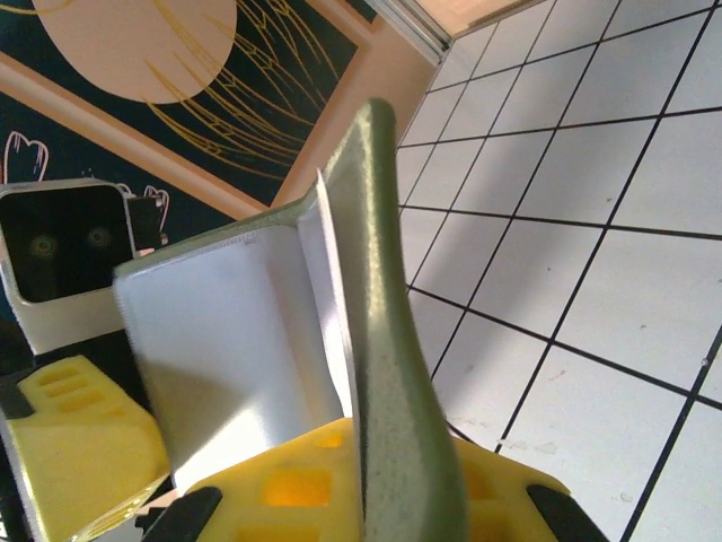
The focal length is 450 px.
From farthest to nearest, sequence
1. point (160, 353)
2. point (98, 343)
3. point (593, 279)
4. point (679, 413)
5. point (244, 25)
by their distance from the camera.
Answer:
1. point (244, 25)
2. point (593, 279)
3. point (679, 413)
4. point (98, 343)
5. point (160, 353)

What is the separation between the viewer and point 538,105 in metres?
0.47

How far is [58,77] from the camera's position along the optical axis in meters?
0.57

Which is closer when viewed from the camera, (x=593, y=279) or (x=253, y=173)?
(x=593, y=279)

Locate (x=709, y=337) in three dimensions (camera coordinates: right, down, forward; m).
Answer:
(0.205, 0.036, 0.259)

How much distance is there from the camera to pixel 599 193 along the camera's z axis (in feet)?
1.20

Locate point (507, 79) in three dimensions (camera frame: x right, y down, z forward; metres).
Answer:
(0.180, -0.240, 0.543)

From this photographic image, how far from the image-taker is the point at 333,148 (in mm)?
745

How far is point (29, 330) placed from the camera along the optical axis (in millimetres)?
158

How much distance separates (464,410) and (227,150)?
20.35 inches

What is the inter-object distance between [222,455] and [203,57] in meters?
0.66

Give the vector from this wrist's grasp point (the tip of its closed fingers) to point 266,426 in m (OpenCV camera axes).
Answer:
(-0.028, 0.007, 0.030)

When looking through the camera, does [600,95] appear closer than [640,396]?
No

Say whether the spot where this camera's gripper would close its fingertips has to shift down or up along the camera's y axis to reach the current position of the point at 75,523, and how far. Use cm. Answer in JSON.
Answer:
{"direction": "down", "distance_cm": 2.7}

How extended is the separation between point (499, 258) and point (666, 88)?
189mm

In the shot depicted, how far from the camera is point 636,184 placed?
1.116 feet

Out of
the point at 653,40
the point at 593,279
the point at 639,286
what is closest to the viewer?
the point at 639,286

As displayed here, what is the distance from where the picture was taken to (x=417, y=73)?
789 millimetres

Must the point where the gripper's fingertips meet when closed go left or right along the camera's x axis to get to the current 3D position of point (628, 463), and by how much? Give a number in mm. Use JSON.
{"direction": "right", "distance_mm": 158}

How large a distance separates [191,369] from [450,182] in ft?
1.53

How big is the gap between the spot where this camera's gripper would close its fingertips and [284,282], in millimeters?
49

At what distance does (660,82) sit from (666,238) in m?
0.15

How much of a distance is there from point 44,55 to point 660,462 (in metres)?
0.76

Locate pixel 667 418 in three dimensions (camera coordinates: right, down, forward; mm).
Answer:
(180, 83, 258)

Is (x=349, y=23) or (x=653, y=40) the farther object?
(x=349, y=23)

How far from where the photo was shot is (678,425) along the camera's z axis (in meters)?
0.25

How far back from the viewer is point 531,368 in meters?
0.34
